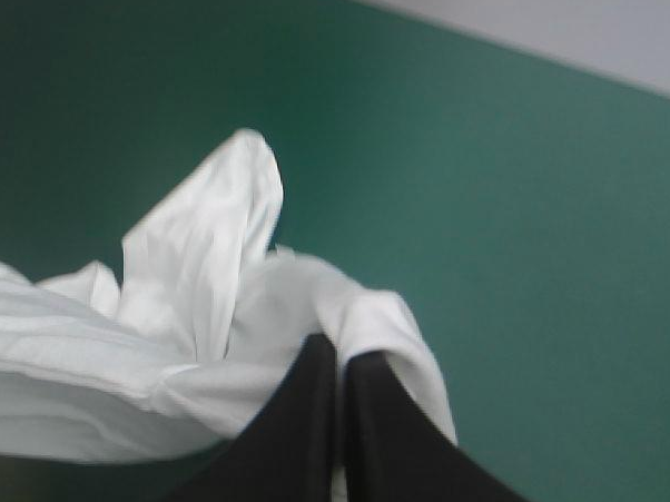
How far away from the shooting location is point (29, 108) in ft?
1.892

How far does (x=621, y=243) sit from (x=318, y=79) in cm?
35.1

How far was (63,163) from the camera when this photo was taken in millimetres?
552

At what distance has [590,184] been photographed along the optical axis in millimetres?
557

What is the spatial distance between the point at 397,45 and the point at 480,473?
0.609 m

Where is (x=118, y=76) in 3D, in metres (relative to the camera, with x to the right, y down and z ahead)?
(-0.236, -0.191, 0.597)

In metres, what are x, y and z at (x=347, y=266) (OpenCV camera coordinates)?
(0.012, 0.015, 0.521)

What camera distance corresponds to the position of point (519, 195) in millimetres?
552

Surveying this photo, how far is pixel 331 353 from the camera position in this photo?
0.108m

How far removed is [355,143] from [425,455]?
1.689 ft

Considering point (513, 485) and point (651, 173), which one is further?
point (651, 173)

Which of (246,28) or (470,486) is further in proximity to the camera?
(246,28)

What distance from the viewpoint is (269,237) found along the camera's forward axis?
0.523 metres

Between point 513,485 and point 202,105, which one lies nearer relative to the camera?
point 513,485

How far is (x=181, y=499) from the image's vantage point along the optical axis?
0.063 meters

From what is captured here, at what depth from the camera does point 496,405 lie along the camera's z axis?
476 millimetres

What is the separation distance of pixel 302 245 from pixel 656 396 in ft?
1.103
